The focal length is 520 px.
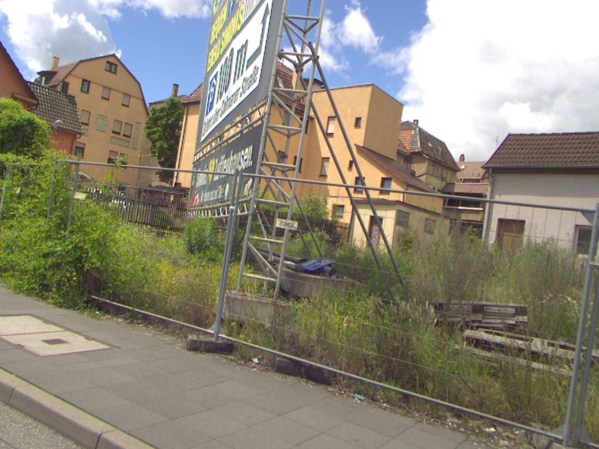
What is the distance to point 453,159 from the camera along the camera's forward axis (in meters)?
64.8

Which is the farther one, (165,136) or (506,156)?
(165,136)

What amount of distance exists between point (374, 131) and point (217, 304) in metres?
34.4

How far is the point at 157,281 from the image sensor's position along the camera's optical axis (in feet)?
22.5

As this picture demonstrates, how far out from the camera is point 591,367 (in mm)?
4560

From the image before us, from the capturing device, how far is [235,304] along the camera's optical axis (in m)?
6.56

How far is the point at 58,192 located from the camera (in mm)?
7485

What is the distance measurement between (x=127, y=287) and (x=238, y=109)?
3.54 metres

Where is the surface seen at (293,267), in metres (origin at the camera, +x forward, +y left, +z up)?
(8.16, 0.10, -0.66)

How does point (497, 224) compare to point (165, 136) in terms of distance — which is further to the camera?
point (165, 136)

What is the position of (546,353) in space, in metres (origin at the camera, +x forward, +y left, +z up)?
(5.18, -2.40, -1.21)

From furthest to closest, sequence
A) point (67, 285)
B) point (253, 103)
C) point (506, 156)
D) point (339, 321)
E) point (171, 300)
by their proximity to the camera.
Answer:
1. point (506, 156)
2. point (253, 103)
3. point (67, 285)
4. point (171, 300)
5. point (339, 321)

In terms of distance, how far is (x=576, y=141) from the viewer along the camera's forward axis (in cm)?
1908

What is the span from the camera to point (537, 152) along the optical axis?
19.4 meters

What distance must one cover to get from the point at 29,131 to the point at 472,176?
60281 millimetres

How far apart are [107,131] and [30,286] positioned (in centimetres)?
4883

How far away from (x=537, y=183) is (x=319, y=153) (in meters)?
24.2

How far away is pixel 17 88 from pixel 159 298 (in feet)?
81.8

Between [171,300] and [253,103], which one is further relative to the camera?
[253,103]

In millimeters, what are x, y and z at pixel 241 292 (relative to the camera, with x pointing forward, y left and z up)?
(6955, 794, -894)

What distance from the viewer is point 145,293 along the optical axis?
6.72 meters

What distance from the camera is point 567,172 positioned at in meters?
17.8

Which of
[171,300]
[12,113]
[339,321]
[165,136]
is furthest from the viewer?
[165,136]
